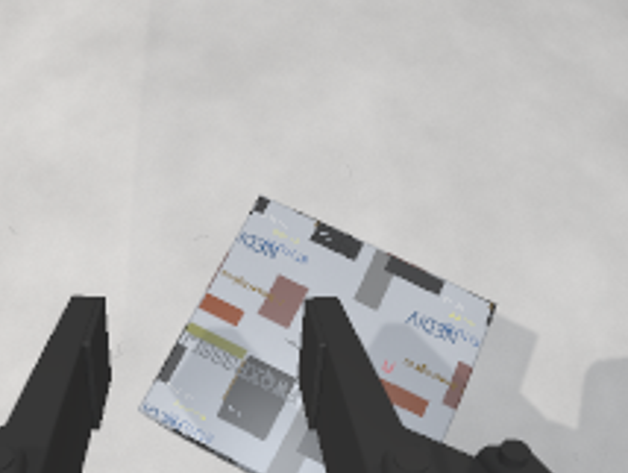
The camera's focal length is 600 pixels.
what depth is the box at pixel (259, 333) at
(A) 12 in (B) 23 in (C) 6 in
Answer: C
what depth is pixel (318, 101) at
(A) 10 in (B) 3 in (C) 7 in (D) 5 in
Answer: A
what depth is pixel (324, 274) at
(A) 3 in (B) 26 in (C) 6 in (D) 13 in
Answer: C
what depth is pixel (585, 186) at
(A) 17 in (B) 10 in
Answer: B
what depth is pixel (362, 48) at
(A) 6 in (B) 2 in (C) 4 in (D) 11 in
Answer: D
